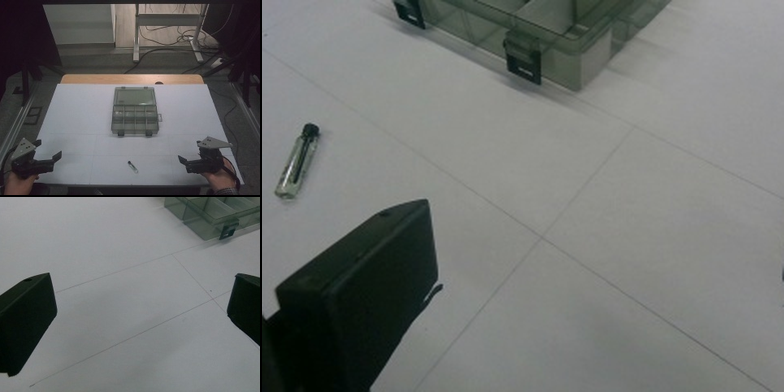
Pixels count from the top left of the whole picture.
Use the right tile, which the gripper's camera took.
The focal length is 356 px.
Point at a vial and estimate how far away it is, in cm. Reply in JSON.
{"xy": [297, 162], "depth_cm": 20.8}
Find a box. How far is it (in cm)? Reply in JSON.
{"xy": [556, 38], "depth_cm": 20.6}
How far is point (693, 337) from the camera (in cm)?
15.8
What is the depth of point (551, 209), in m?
0.194
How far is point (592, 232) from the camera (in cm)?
18.6
